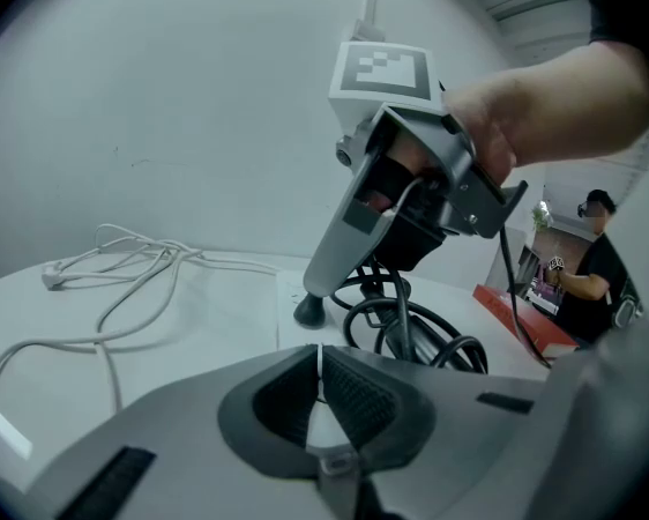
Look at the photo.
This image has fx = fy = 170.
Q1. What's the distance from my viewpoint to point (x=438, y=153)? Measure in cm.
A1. 6.7 centimeters.

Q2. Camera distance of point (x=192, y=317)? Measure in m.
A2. 0.151 meters.

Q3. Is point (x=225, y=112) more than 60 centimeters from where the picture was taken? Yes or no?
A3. No.

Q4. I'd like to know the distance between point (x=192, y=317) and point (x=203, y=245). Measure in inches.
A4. 9.2 inches.

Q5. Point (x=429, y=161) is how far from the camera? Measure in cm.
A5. 8.0 centimeters.

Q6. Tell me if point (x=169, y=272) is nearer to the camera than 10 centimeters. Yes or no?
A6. No.

